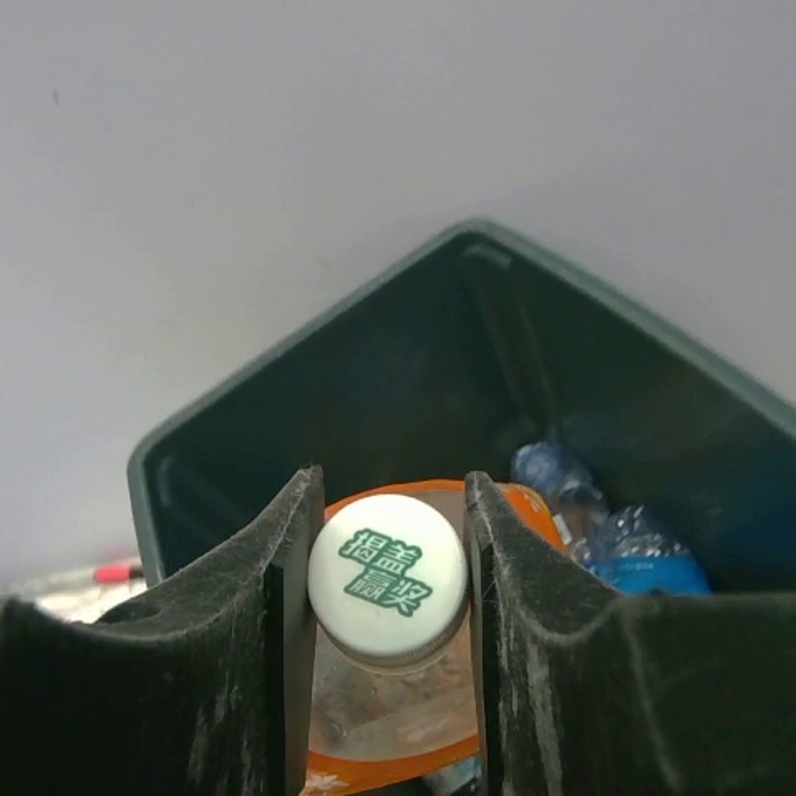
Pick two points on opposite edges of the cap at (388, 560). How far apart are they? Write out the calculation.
True size: about 3.2 cm
Edge pixels: (388, 495), (388, 667)
Apparent size = 667 - 495 = 172 px
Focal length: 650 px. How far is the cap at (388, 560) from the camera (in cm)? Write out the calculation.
Distance from the camera = focal length * true size / apparent size = 650 * 3.2 / 172 = 12.1 cm
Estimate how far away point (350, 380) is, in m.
0.43
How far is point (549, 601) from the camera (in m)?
0.08
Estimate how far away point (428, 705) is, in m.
0.15
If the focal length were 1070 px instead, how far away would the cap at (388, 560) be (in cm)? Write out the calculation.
Distance from the camera = focal length * true size / apparent size = 1070 * 3.2 / 172 = 19.9 cm
